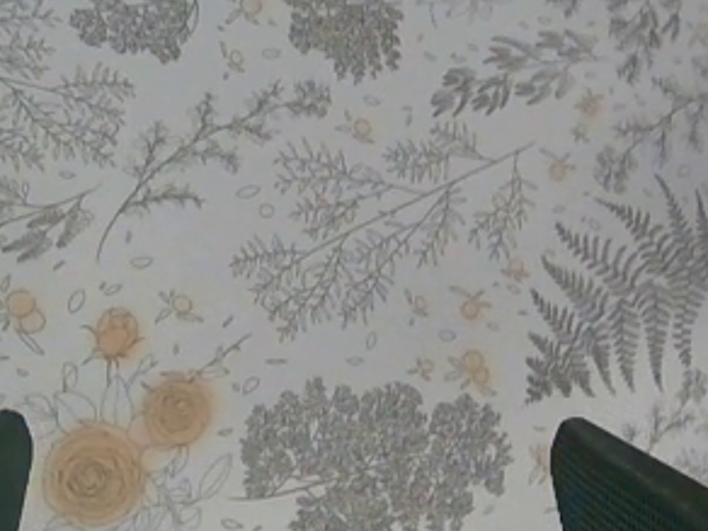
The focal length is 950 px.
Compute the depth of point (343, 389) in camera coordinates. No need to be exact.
Roughly 41 centimeters from the viewpoint.
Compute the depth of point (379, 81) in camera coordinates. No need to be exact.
Roughly 44 centimeters from the viewpoint.
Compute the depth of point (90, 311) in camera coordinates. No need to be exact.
Roughly 37 centimeters from the viewpoint.
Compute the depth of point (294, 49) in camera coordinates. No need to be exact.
Roughly 42 centimeters from the viewpoint.
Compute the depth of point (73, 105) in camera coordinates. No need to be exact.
Roughly 38 centimeters from the viewpoint.
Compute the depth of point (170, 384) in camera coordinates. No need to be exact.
Roughly 38 centimeters from the viewpoint.
